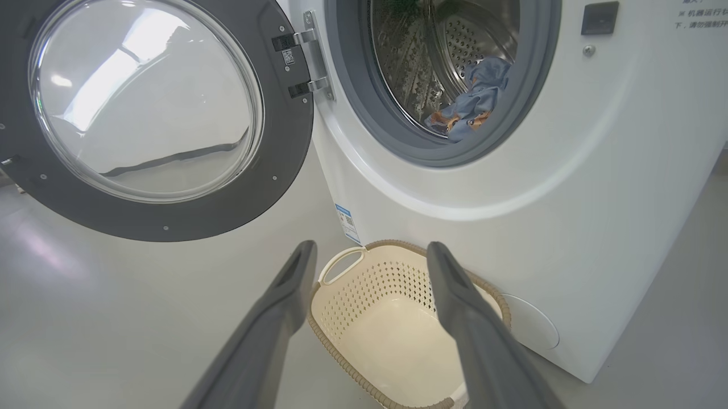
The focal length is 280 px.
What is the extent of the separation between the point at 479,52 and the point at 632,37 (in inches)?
18.46

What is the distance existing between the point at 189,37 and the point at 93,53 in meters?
0.118

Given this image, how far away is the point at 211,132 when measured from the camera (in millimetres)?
444

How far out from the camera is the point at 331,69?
48.0 centimetres

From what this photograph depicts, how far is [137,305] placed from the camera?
30.43 inches

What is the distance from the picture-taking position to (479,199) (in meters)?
0.383

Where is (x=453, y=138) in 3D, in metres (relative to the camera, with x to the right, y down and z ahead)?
(0.141, -0.136, 0.429)

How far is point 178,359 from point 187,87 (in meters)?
0.552

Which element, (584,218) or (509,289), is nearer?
(584,218)

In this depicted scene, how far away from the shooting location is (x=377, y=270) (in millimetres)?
581

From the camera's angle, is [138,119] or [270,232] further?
[270,232]

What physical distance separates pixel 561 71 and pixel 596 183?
105 mm

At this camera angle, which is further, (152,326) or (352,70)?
(152,326)

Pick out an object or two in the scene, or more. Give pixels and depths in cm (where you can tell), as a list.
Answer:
- door (284, 141): 50.8 cm
- basket (342, 352)

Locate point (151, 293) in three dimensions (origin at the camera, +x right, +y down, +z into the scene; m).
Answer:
(-0.611, 0.195, 0.803)

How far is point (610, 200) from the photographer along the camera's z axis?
9.68 inches

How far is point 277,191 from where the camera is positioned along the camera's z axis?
1.791ft

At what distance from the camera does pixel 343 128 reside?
54.2 centimetres
